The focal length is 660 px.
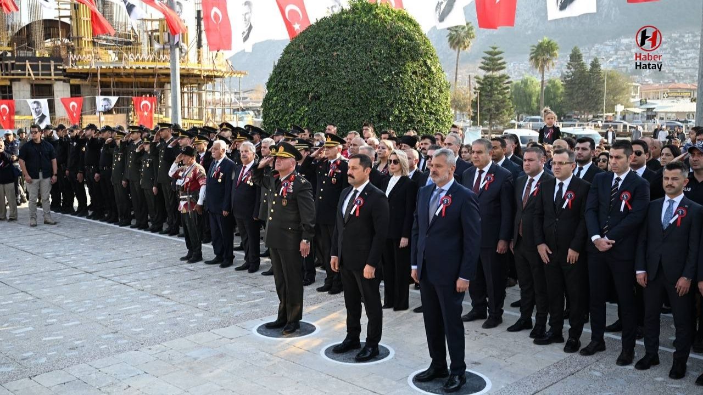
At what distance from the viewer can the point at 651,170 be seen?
725 centimetres

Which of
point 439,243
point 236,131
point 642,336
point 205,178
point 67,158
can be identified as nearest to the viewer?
point 439,243

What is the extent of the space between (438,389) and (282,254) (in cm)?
222

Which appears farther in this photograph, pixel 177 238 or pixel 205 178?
pixel 177 238

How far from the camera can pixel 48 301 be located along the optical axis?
793 centimetres

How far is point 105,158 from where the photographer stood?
13.9 meters

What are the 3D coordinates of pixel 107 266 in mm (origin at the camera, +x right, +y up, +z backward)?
(-3668, -1036, -9859)

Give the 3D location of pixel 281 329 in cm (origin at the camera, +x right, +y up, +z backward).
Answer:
(-72, -136, -674)

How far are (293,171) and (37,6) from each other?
122ft

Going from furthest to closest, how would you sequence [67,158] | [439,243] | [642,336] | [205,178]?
[67,158] → [205,178] → [642,336] → [439,243]

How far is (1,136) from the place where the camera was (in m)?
23.2

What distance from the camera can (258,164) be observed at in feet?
26.7

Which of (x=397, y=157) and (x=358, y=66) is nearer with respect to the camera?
(x=397, y=157)

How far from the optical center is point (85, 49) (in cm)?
3378

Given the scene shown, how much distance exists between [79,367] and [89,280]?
11.4ft

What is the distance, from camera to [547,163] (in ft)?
29.8

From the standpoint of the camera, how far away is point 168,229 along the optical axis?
12312 millimetres

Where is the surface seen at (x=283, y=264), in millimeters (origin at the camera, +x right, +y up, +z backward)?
(-690, -674, -6625)

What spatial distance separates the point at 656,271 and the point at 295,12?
13286 mm

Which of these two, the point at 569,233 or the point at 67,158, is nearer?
the point at 569,233

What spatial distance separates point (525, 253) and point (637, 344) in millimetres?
1349

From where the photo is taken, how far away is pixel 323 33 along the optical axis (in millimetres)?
13945

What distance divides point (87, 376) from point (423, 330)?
319 centimetres
